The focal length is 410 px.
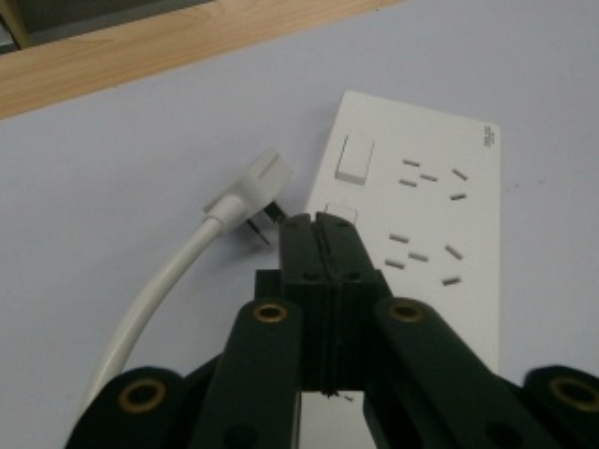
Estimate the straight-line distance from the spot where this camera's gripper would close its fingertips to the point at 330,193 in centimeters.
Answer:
7.6

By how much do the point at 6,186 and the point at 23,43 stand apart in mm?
1232

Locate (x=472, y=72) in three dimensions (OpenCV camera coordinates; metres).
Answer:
(0.116, -0.103, 0.281)

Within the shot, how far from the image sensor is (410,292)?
0.164 metres

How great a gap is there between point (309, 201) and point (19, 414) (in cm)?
14.5

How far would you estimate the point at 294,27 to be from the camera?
0.328 metres

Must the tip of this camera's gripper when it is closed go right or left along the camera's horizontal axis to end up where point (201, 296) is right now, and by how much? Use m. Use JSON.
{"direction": "left", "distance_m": 0.046}

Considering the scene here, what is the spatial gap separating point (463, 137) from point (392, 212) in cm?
6.4

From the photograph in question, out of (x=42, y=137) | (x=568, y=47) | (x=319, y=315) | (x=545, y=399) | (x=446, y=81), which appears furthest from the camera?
(x=568, y=47)

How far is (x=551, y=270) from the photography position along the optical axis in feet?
0.669

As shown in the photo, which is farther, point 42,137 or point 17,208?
point 42,137

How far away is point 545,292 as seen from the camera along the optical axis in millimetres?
197

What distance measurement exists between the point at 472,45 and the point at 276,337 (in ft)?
0.990

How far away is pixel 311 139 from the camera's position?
237 millimetres

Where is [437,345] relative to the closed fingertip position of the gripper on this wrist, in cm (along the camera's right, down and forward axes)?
(2.0, 1.1, -4.9)

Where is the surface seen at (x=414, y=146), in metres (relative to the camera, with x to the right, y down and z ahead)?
(0.057, -0.039, 0.206)

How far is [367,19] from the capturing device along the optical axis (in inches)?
11.98

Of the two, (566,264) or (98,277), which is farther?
(566,264)

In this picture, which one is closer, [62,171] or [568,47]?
[62,171]

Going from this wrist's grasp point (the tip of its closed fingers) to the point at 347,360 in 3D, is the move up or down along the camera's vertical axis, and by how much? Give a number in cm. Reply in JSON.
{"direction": "down", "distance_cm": 1.9}

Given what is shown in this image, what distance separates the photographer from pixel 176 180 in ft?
0.701

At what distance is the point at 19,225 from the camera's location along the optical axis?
0.191 m

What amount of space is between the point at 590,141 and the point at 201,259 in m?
0.239

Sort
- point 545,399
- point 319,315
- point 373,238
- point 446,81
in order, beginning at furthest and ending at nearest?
1. point 446,81
2. point 373,238
3. point 319,315
4. point 545,399

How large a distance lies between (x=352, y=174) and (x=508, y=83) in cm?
16.0

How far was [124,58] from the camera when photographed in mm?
293

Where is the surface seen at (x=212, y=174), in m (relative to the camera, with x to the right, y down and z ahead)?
(-0.047, -0.027, 0.218)
